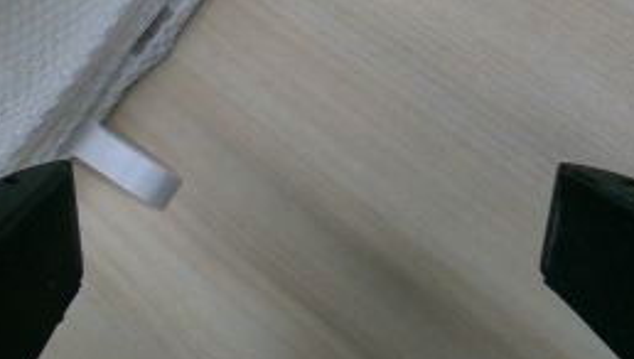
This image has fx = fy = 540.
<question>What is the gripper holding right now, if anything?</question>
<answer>Nothing; its jaws are open</answer>
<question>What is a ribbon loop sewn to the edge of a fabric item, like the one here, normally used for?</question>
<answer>It is normally used for hanging the item up or pulling it.</answer>
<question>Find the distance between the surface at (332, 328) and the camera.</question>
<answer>It's 141 millimeters away.</answer>
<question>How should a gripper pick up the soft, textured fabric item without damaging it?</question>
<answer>Pinch it gently, avoid snagging</answer>
